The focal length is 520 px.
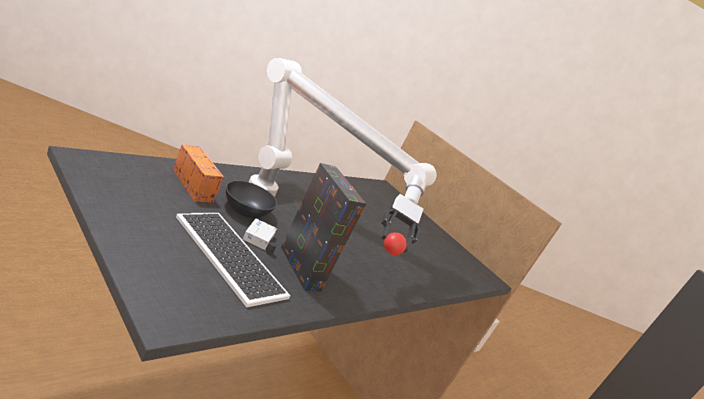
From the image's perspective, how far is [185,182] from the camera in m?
1.538

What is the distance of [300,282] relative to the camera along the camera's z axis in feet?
4.483

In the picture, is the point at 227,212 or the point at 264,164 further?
the point at 264,164

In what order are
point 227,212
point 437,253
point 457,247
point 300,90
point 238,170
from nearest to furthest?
point 227,212
point 300,90
point 238,170
point 437,253
point 457,247

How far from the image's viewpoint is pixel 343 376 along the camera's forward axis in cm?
255.9

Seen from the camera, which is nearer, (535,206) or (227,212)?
(227,212)

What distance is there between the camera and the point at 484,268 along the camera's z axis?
2.016 m

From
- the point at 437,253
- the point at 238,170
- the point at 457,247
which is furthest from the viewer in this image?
the point at 457,247

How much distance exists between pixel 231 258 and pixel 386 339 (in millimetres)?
1270

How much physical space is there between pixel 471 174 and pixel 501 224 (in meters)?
0.241

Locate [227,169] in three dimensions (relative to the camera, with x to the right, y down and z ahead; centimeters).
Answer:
(-42.4, -10.3, 177.7)

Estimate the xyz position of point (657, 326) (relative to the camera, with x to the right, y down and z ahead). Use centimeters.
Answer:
(119.0, 49.2, 202.5)

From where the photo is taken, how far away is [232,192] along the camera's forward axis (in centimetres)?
158.4

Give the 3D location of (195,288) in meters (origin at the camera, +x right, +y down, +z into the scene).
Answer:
(-0.351, 0.199, 1.168)

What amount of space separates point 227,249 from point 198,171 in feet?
0.957

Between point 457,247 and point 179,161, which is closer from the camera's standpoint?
point 179,161

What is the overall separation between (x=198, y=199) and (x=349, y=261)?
1.589 ft

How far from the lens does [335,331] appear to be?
2608 mm

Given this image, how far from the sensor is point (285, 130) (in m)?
1.668

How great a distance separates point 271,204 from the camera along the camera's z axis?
5.245ft

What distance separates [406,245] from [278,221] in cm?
40.9

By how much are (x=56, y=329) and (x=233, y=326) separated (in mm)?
1343

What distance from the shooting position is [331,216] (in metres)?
1.297
